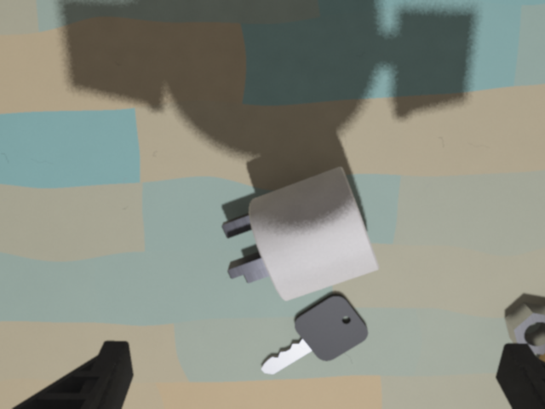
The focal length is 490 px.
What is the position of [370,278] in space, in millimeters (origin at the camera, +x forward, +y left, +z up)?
(222, -44, -33)

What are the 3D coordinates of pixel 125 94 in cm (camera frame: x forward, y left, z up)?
(20.2, 6.0, 4.5)

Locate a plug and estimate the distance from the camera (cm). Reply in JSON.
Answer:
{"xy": [304, 236], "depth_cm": 17.7}

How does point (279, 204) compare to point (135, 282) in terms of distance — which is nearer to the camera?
point (279, 204)

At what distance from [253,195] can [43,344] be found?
12.6 cm

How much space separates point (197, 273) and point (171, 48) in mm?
97

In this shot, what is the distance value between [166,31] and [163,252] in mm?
93

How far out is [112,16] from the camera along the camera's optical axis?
0.633ft

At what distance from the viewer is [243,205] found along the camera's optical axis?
0.702 ft

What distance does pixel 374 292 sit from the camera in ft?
0.735

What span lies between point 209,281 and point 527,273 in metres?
0.143

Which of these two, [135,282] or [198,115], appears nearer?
[198,115]

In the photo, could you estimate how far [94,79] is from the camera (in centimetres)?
20.1

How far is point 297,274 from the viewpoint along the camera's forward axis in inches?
7.13

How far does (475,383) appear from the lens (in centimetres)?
23.6

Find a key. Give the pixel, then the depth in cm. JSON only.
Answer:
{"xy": [322, 333], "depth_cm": 22.8}

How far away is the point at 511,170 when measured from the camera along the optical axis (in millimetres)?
205

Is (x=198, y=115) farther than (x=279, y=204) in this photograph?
Yes

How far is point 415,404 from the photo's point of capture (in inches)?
9.49

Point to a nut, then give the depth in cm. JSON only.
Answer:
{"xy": [538, 336], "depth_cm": 22.2}
